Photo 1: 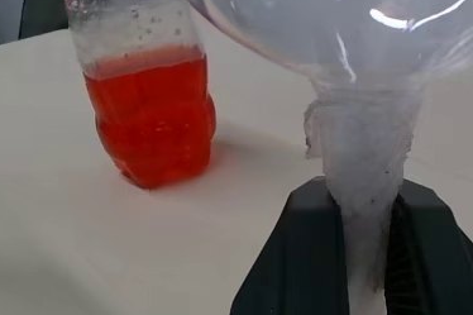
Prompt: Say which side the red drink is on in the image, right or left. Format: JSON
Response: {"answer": "left"}

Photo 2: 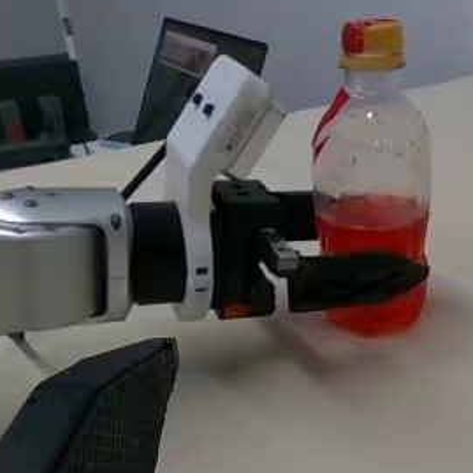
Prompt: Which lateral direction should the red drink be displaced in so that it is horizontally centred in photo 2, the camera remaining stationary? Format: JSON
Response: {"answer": "left"}

